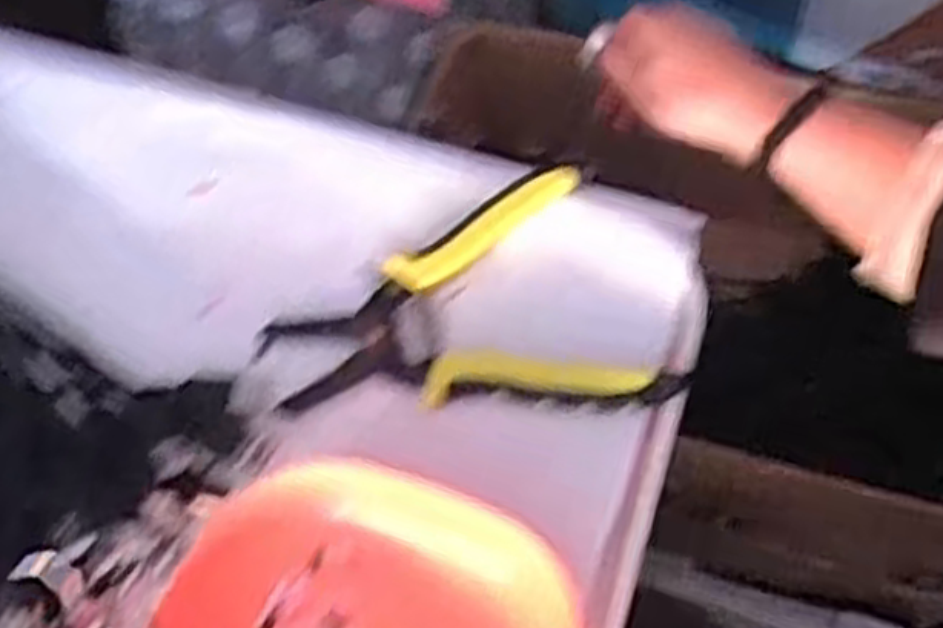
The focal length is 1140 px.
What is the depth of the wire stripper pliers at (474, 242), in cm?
48.1
